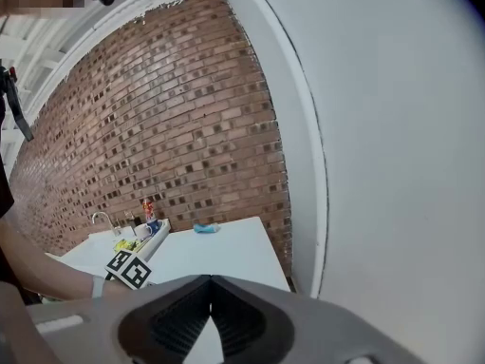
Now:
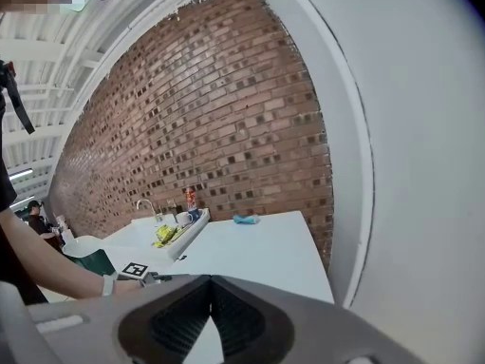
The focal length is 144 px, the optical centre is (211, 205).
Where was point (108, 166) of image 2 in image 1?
[62, 176]
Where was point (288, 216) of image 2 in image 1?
[247, 221]
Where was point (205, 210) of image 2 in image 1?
[165, 221]
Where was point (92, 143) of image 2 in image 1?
[46, 150]
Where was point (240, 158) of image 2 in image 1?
[198, 166]
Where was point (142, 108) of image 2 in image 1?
[98, 114]
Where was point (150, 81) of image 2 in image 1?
[108, 85]
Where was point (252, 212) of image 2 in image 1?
[213, 220]
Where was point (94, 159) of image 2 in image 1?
[47, 168]
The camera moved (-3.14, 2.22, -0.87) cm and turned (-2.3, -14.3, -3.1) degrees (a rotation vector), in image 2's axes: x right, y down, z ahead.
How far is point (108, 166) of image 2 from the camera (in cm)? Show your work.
Same point in image 1: (62, 176)
Lens distortion: too large to triangulate
Depth by eye ≈ 142.0 cm
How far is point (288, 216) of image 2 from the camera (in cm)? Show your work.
Same point in image 1: (247, 221)
Lens distortion: small
Without the rotation = (247, 221) rotated by (2.3, 14.3, 3.1) degrees = (287, 220)
Parallax in y = 220 − 216 = 4 px, too small to triangulate
Depth by eye ≈ 75.2 cm
